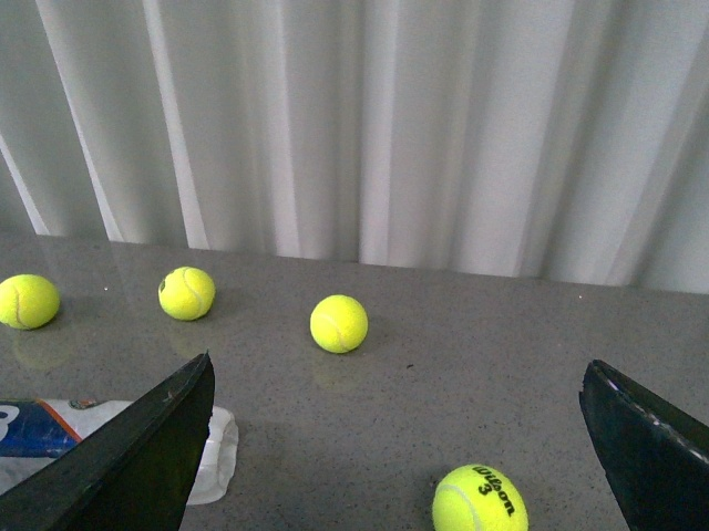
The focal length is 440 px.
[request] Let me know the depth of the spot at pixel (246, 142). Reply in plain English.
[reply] The camera sees the spot at pixel (246, 142) at a depth of 66.7 centimeters.
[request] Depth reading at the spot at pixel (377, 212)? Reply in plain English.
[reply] The depth of the spot at pixel (377, 212) is 67.1 centimeters.
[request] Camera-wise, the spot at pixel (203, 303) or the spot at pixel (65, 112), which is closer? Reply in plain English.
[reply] The nearer to the camera, of the spot at pixel (203, 303) and the spot at pixel (65, 112), is the spot at pixel (203, 303).
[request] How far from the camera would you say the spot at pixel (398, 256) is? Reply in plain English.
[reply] Looking through the camera, the spot at pixel (398, 256) is about 70.6 centimeters away.
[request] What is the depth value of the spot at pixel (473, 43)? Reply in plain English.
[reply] The image puts the spot at pixel (473, 43) at a depth of 54.9 centimeters.
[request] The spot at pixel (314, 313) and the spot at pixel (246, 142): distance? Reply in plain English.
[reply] As the crow flies, the spot at pixel (314, 313) to the spot at pixel (246, 142) is 31.1 centimeters.
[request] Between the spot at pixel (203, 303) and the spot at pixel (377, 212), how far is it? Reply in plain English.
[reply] The vector from the spot at pixel (377, 212) to the spot at pixel (203, 303) has a length of 28.4 centimeters.
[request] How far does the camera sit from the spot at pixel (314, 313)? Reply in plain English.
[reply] The range from the camera to the spot at pixel (314, 313) is 51.6 centimeters.
